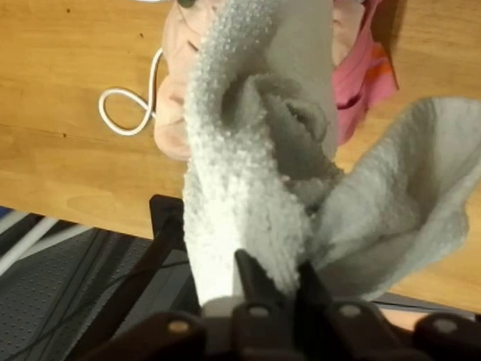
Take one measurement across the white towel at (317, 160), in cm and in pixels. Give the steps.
Actual size ~ 9.4 cm
Endpoints: (188, 87), (462, 242)
Size in the image = sqrt((462 - 188)**2 + (242 - 87)**2) = 315 px
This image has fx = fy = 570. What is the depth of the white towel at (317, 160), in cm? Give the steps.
Depth = focal length * actual size / size in the image = 570 * 9.4 / 315 = 17.0 cm
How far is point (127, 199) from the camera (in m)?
0.779
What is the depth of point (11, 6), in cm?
67.7
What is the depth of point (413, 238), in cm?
16.6
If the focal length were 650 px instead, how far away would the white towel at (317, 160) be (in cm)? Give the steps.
Depth = focal length * actual size / size in the image = 650 * 9.4 / 315 = 19.4 cm
